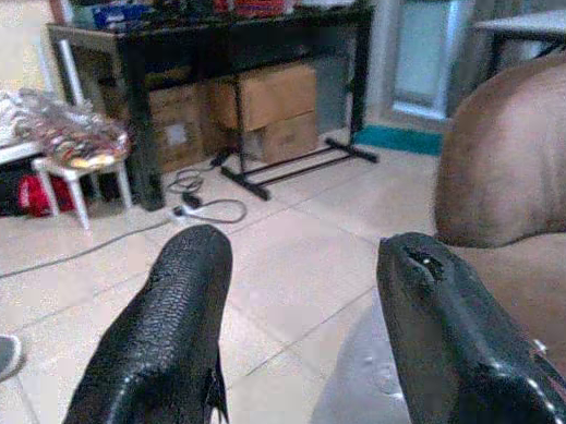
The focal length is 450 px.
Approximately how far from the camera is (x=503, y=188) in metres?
0.844

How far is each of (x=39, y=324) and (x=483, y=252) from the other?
1.162 m

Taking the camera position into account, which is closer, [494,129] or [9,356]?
[494,129]

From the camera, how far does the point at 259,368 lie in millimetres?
1087

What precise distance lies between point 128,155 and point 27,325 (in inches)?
27.60

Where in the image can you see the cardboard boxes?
(274, 110)

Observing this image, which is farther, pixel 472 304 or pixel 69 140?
pixel 69 140

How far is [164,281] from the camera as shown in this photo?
7.2 cm

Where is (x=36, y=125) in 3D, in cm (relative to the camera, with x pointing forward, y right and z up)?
(158.2, -89.3, 31.2)

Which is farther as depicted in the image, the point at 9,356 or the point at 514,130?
the point at 9,356

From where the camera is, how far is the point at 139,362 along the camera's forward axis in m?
0.058

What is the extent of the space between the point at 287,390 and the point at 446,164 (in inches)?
24.29

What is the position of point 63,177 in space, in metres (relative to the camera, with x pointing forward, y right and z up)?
(1.567, -0.786, 0.125)

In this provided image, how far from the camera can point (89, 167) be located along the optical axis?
5.155 ft

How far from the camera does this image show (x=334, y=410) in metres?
0.776

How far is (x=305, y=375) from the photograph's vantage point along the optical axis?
1067 mm

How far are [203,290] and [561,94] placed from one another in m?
1.012

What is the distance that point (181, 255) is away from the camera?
8.1 cm
